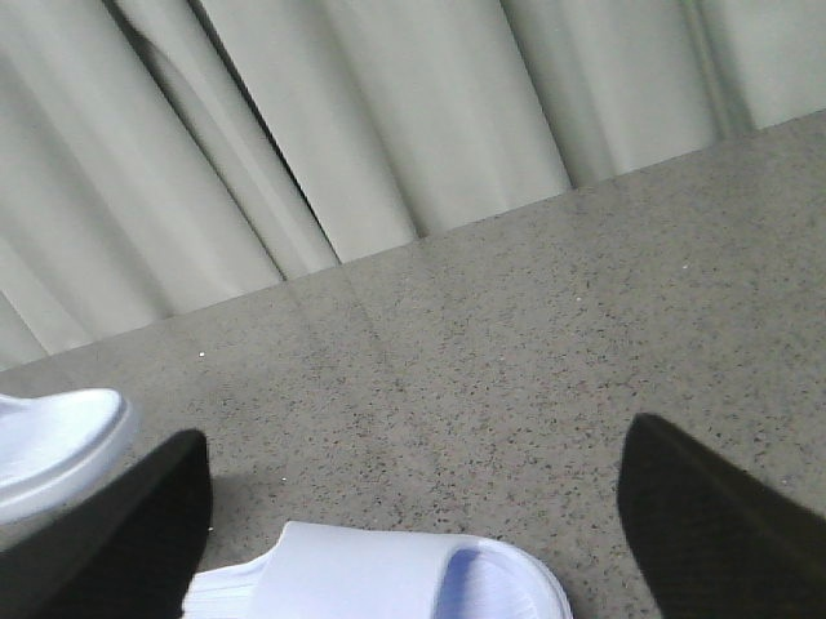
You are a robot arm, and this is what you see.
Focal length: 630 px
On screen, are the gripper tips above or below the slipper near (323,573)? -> The gripper tips appear above the slipper near (323,573) in the photo.
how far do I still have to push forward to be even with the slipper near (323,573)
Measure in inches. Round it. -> It's 4 in.
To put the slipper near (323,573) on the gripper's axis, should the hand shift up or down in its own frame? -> It's down in the gripper's frame.
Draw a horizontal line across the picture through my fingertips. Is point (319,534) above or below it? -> In the picture, point (319,534) is below the fingertips.
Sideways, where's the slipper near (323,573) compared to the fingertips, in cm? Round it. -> My estimate is 4 cm left.
